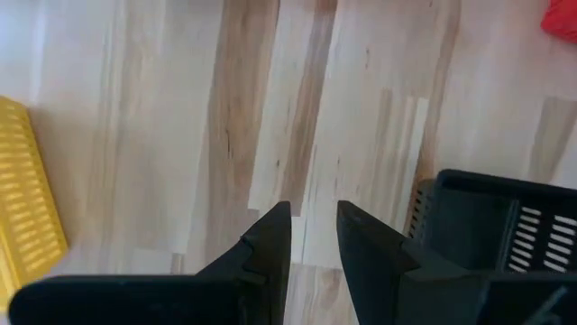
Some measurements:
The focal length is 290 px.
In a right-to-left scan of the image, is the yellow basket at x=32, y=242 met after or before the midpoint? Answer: after
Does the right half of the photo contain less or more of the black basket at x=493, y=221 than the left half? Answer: more
